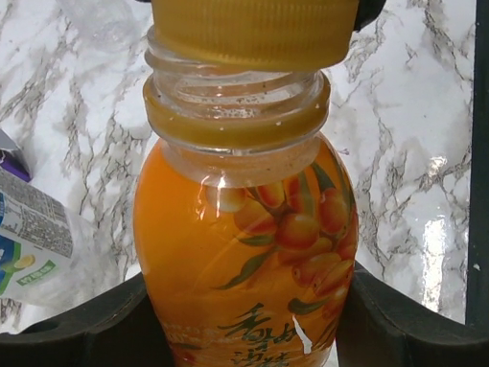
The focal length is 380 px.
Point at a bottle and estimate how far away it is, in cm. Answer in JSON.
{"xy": [246, 221], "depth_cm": 7.7}
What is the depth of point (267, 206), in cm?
7.8
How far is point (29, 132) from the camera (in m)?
0.402
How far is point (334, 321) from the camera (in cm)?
10.8
